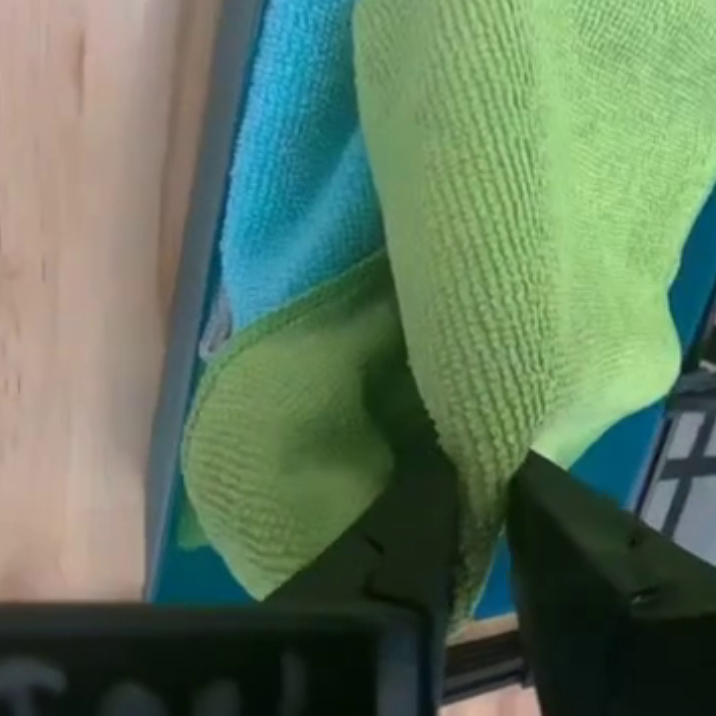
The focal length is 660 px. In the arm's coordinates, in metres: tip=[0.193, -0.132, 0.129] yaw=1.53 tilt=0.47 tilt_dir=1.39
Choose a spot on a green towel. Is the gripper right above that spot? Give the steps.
Green towel: at (483, 81)
Where the gripper would land: (253, 256)
Gap right in the image ≈ 0.006 m
Gap up in the image ≈ 0.059 m
Image right, in the arm's axes = (cos(yaw), sin(yaw)) = (cos(1.53), sin(1.53)) = (0.041, 0.999)
Image up, in the arm's axes = (-sin(yaw), cos(yaw)) = (-0.999, 0.041)
Move = gap right × image right + gap up × image up = 0.006 × (0.041, 0.999) + 0.059 × (-0.999, 0.041) = (-0.059, 0.008) m
Target = tip + move = (0.193, -0.132) + (-0.059, 0.008) = (0.134, -0.124) m
Length of the move = √((-0.059)² + 0.008²) = 0.060 m
Lined up (within 0.02 m)? 0.060 ≥ 0.02, so no
